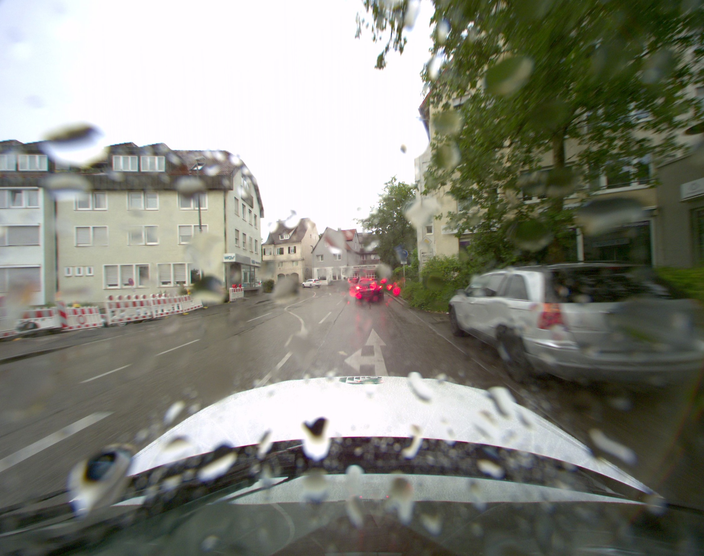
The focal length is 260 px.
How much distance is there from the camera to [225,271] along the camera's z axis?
68.2 ft

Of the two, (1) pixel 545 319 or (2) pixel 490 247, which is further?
(2) pixel 490 247

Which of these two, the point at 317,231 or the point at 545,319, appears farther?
the point at 317,231

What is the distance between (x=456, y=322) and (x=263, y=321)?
23.3ft

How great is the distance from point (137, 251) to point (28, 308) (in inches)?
515

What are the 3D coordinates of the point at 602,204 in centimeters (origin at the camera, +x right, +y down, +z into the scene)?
(1021, -294, 1094)

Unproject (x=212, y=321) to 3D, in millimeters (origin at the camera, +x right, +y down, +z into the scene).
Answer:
(-11442, 3513, 20867)

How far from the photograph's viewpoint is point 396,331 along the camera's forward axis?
742cm

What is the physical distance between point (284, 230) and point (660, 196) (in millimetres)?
57395

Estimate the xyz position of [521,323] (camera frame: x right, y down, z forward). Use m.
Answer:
(2.12, 0.60, 3.39)

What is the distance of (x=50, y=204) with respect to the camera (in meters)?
20.0

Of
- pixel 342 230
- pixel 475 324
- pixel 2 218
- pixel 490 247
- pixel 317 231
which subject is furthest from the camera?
pixel 317 231

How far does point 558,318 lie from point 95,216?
29024 mm

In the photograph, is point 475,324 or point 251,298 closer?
point 475,324

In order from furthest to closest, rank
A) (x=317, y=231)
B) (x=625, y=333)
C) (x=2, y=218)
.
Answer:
(x=317, y=231), (x=2, y=218), (x=625, y=333)

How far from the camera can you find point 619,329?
9.80ft

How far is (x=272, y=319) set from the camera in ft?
35.1

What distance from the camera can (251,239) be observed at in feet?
90.1

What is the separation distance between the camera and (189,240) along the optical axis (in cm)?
2547

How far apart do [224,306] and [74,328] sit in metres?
7.29

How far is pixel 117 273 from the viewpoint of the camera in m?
20.6

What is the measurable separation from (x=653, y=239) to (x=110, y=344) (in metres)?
22.5

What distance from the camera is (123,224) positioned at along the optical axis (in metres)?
20.6
